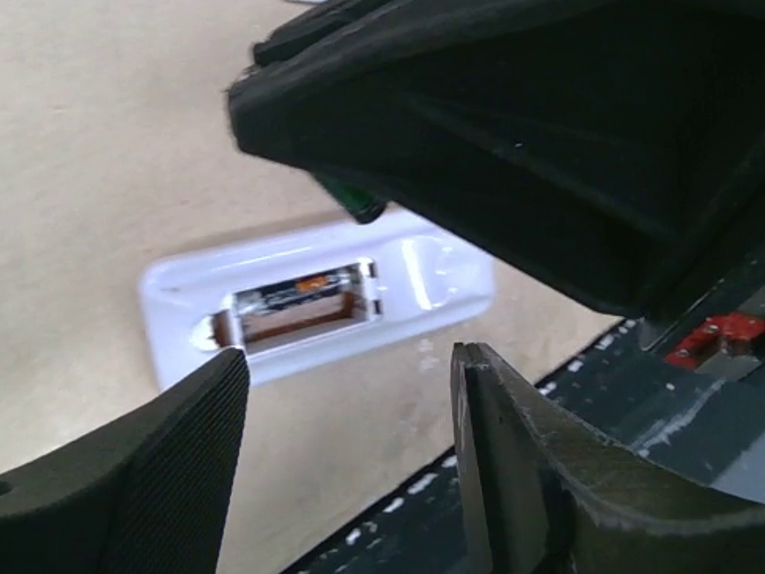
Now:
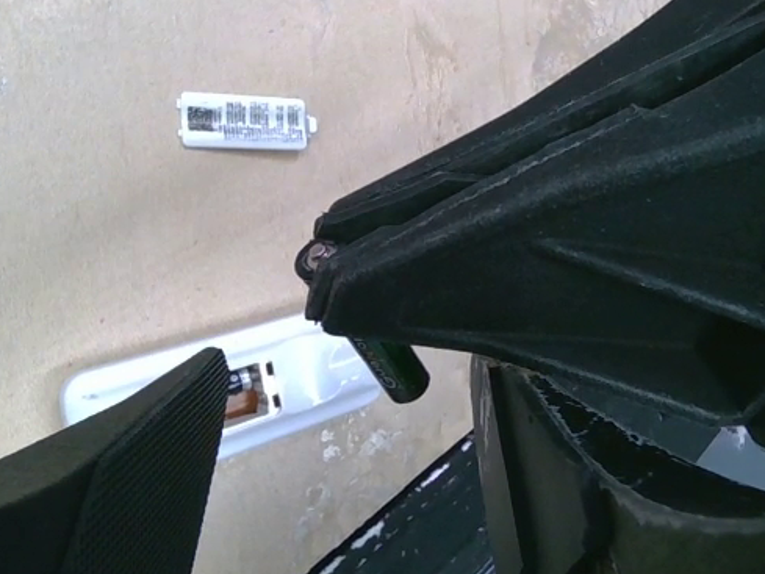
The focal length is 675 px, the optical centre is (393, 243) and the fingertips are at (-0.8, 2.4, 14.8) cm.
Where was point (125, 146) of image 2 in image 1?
out of view
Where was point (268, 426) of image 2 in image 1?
[365, 335]
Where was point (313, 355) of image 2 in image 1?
[420, 258]
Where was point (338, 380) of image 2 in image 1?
[446, 288]
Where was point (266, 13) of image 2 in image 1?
out of view
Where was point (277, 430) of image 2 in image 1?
[374, 340]
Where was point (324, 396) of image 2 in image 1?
[429, 304]
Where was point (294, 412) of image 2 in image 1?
[395, 320]
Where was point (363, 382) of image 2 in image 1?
[473, 291]
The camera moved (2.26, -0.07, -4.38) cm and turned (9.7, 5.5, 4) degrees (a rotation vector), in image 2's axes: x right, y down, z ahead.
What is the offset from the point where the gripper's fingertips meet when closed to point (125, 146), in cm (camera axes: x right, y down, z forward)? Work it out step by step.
Match in image 1: out of view, so can't triangulate
Depth by eye ~ 27.3 cm
Right of the camera = (x - centre x) * depth / focal length = (125 - 393) * 27.3 / 675 = -10.8 cm
Down from the camera = (y - centre y) * depth / focal length = (146 - 243) * 27.3 / 675 = -3.9 cm
From the fingertips = (right, down, depth) - fingertips = (-10.8, -3.9, 27.3) - (-0.8, 2.4, 14.8) = (-10.0, -6.3, 12.5) cm
Between the fingers? no
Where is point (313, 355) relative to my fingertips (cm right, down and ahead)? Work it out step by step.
Match in image 1: (420, 258)
Lens distortion: small
With the camera's turn undone = (420, 258) rotated by (-9.7, -5.5, -4) degrees = (360, 374)
Parallax in x = 360 - 313 = 47 px
Pixels from centre = 360 - 393 = -33 px
Depth = (focal length * move right - pixels from centre * move ahead) / parallax = (675 * 2.26 - (-33) * (-4.38)) / 47 = (1525.5 - 144.54) / 47 = 1380.96 / 47 = 29.4 cm
Right of the camera = (x - centre x) * depth / focal length = (313 - 393) * 29.4 / 675 = -3.5 cm
Down from the camera = (y - centre y) * depth / focal length = (355 - 243) * 29.4 / 675 = 4.9 cm
From the fingertips = (right, down, depth) - fingertips = (-3.5, 4.9, 29.4) - (-0.8, 2.4, 14.8) = (-2.7, 2.5, 14.6) cm
Between the fingers? no
